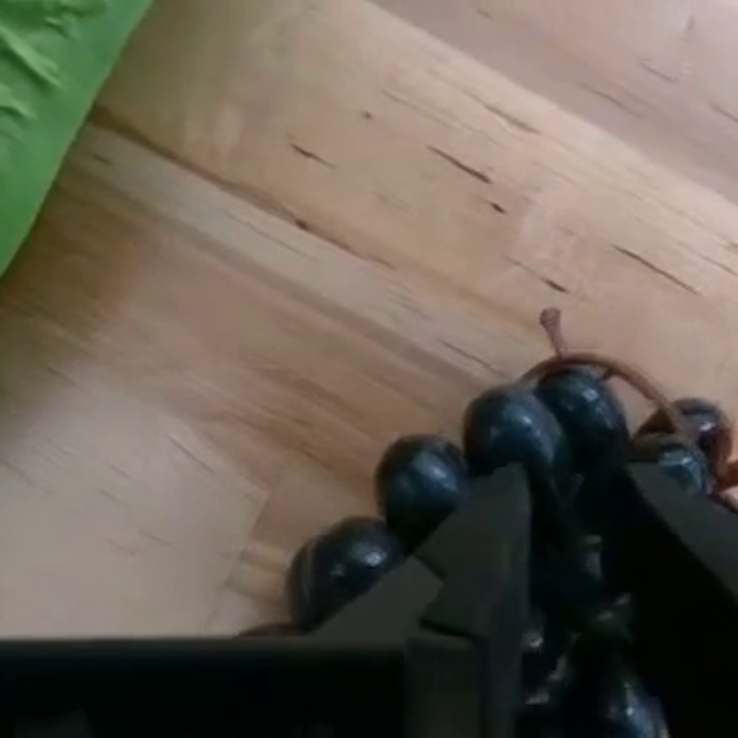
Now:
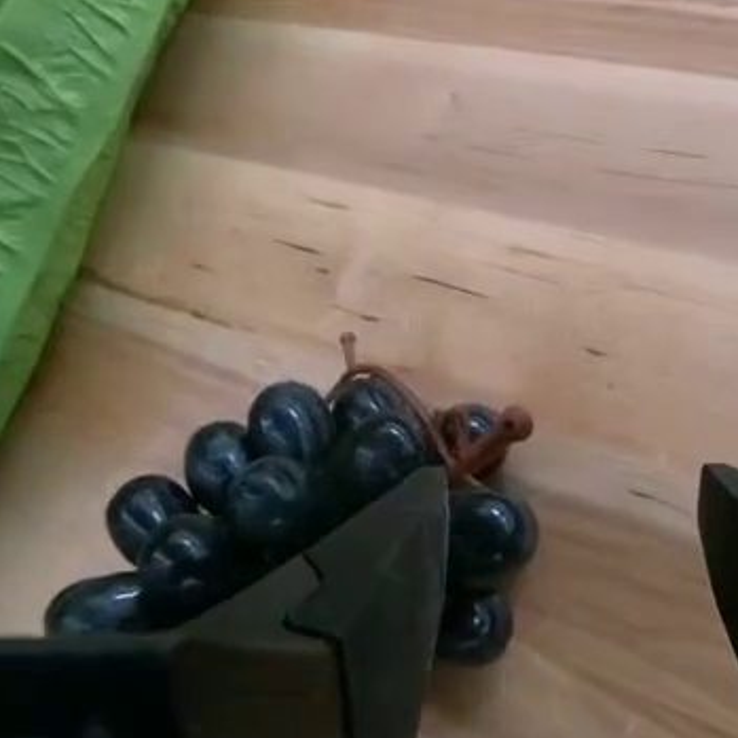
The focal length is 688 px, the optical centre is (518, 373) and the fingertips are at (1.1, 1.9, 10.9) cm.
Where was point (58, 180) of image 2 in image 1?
out of view
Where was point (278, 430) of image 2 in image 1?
[512, 439]
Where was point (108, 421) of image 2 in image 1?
[158, 353]
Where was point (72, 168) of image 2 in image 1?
out of view
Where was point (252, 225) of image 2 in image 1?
[393, 113]
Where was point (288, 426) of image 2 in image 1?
[524, 434]
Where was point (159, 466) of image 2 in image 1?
[249, 428]
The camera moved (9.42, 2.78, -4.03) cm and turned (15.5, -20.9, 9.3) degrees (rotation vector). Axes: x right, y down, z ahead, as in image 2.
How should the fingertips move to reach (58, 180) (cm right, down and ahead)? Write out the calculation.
Match in image 1: out of view, so can't triangulate
Depth ~ 17.3 cm
Right of the camera = (x - centre x) * depth / focal length = (58 - 518) * 17.3 / 688 = -11.6 cm
Down from the camera = (y - centre y) * depth / focal length = (180 - 373) * 17.3 / 688 = -4.9 cm
From the fingertips = (right, down, depth) - fingertips = (-11.6, -4.9, 17.3) - (1.1, 1.9, 10.9) = (-12.7, -6.8, 6.4) cm
Between the fingers? no
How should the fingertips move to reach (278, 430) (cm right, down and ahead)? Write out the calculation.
Match in image 1: (512, 439)
Lens distortion: small
Corrected for the turn = (512, 439) rotated by (-15.5, 20.9, -9.3) degrees = (813, 628)
Parallax in x = 813 - 278 = 535 px
Pixels from centre = 813 - 518 = 295 px
Depth = (focal length * move right - pixels from centre * move ahead) / parallax = (688 * 9.42 - 295 * (-4.03)) / 535 = (6480.96 - (-1188.85)) / 535 = 7669.81 / 535 = 14.3 cm
Right of the camera = (x - centre x) * depth / focal length = (278 - 518) * 14.3 / 688 = -5.0 cm
Down from the camera = (y - centre y) * depth / focal length = (430 - 373) * 14.3 / 688 = 1.2 cm
From the fingertips = (right, down, depth) - fingertips = (-5.0, 1.2, 14.3) - (1.1, 1.9, 10.9) = (-6.1, -0.7, 3.4) cm
Between the fingers? no
